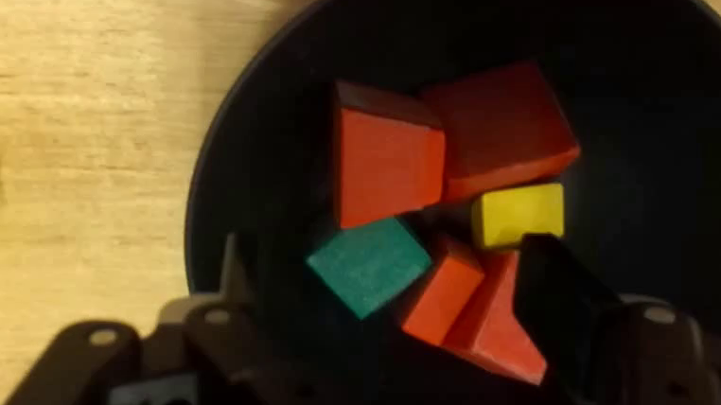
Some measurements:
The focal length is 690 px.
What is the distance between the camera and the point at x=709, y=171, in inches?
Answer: ~8.9 in
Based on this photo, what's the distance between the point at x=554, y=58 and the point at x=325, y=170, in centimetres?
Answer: ~8.7 cm
